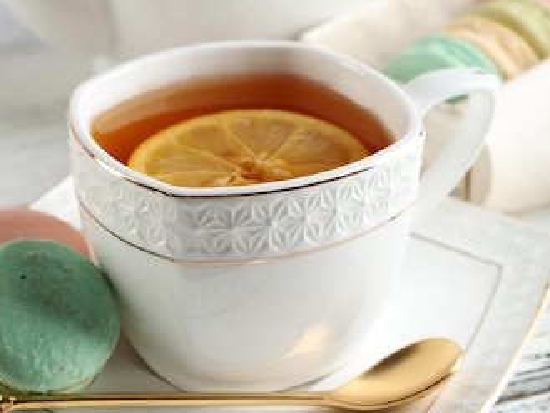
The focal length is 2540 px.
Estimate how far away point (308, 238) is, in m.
0.616
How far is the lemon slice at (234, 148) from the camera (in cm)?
64.0
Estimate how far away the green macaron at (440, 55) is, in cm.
73.3
